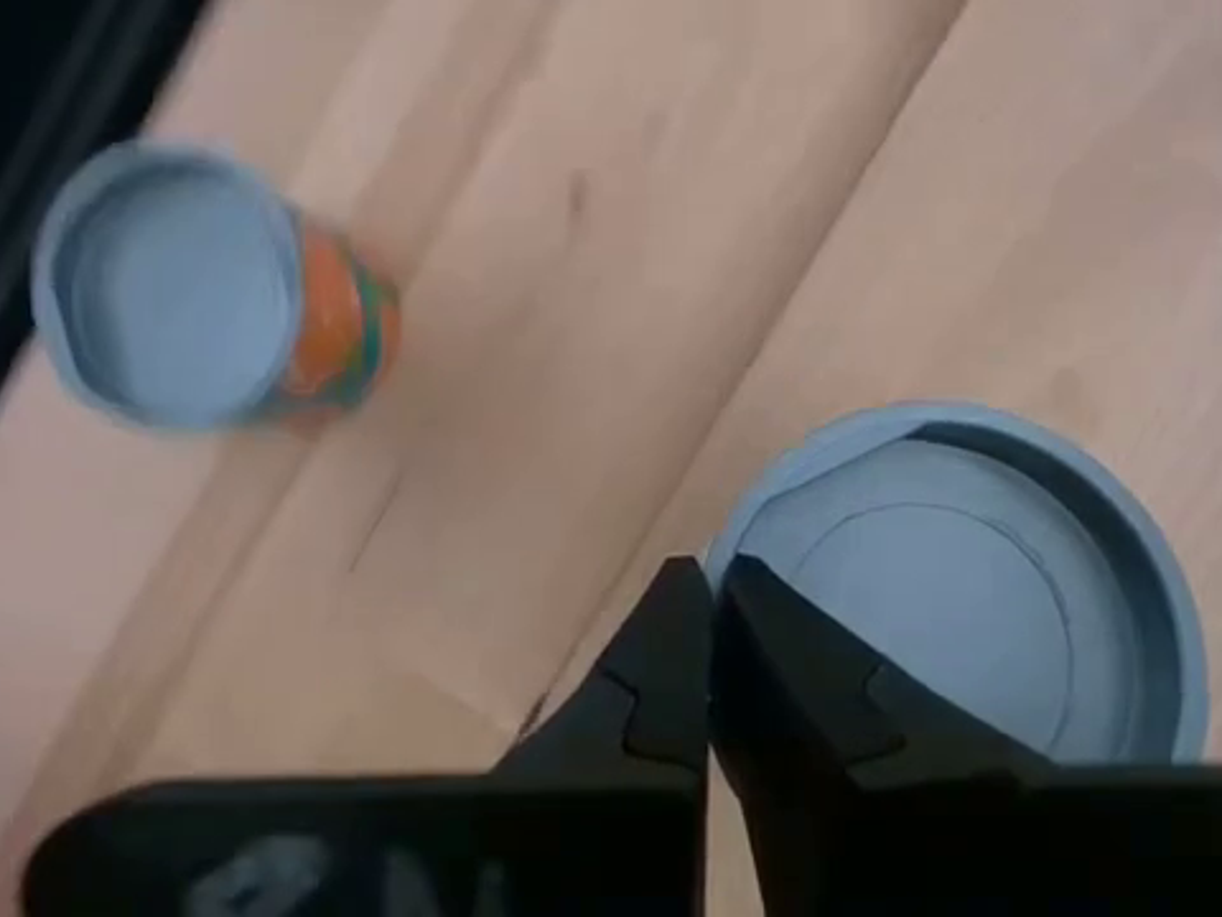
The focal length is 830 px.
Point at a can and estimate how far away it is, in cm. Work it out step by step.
Position in the image: (215, 306)
Edges: (189, 428), (242, 165)
Span in the image = √((242 - 189)² + (428 - 165)²) = 268 px
Physical span ≈ 5.9 cm
Distance from the camera = focal length × physical span / span in the image = 830 × 5.9 / 268 = 18.3 cm
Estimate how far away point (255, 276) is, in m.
0.181
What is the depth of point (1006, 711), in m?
0.113
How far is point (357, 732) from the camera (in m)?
0.240
